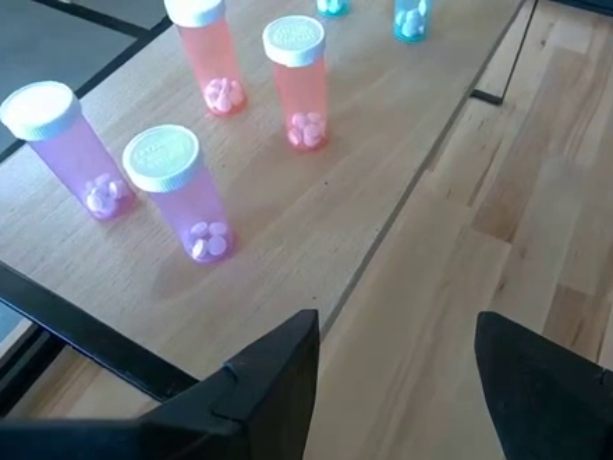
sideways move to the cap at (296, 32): Left: 4.0 centimeters
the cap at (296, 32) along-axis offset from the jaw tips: 11.7 centimeters
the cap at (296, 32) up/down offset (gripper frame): Up: 7.9 centimeters
